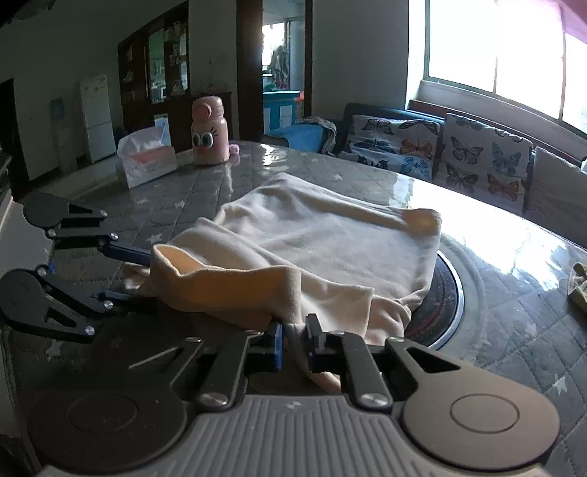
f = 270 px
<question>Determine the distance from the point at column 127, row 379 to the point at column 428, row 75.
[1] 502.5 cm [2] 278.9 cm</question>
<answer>2</answer>
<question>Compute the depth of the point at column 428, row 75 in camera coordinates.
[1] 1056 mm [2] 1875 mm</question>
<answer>2</answer>
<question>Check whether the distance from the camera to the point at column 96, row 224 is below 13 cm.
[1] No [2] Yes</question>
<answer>1</answer>
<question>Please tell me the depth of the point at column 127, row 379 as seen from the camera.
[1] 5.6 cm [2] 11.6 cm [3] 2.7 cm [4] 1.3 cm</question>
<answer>1</answer>
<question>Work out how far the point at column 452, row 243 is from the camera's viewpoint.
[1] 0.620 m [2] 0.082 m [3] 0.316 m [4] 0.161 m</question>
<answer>3</answer>
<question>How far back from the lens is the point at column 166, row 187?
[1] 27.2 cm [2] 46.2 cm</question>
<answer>2</answer>
